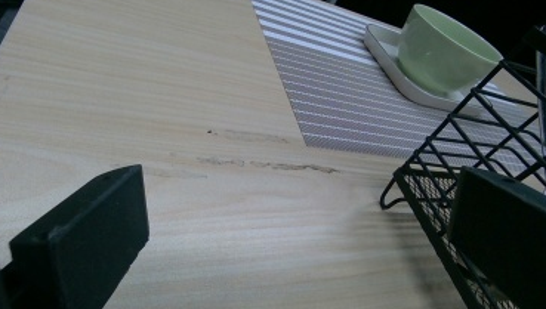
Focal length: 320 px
I'm trying to figure out how much farther back the surface at x=409, y=61 is than the surface at x=246, y=92. Any idea?

12.1cm

Compared with the surface at x=218, y=28, is the surface at x=99, y=55 farther from the camera?

No

Estimate the distance between the camera and the surface at x=307, y=98.

27.7cm

Checking: how far is the surface at x=333, y=9 from my camera right now?

47.8cm

Estimate depth: the surface at x=415, y=219.

22.4cm

How far is it from the surface at x=99, y=55 over to the surface at x=218, y=28?

12.2cm

